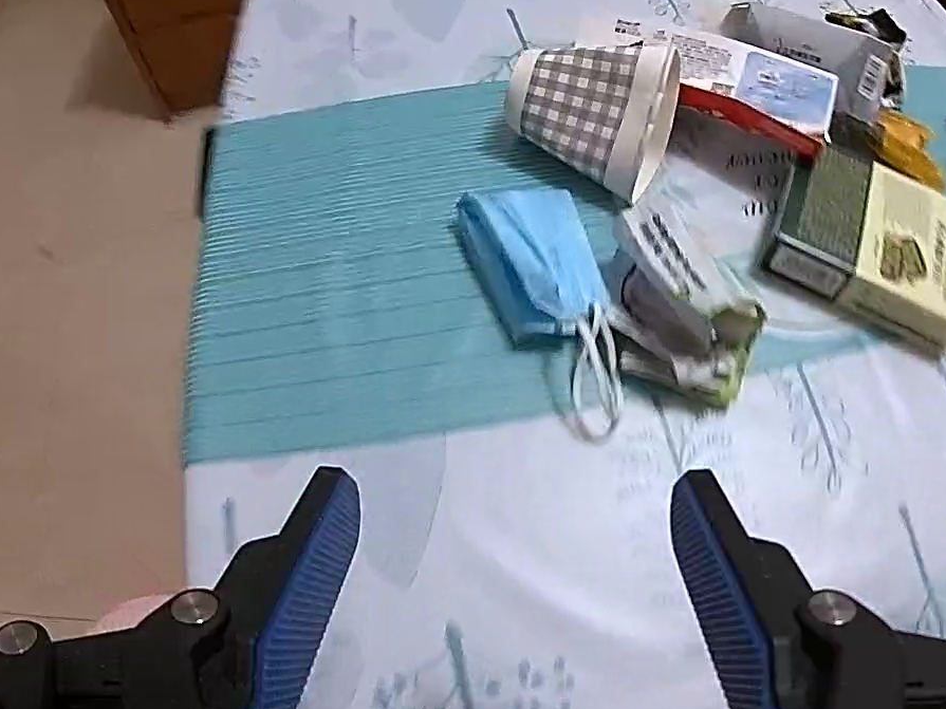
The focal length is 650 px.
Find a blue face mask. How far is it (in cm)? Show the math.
Pixel: (525, 244)
Edge pixels: (505, 326), (605, 288)
Apparent size = sqrt((605 - 505)^2 + (326 - 288)^2) = 107 px
Actual size: about 5.1 cm
Depth = focal length * actual size / apparent size = 650 * 5.1 / 107 = 31.0 cm
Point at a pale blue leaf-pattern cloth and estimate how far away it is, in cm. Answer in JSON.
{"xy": [514, 702], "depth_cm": 22.8}
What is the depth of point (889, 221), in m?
0.316
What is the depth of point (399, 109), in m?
0.396
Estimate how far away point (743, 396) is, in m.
0.295
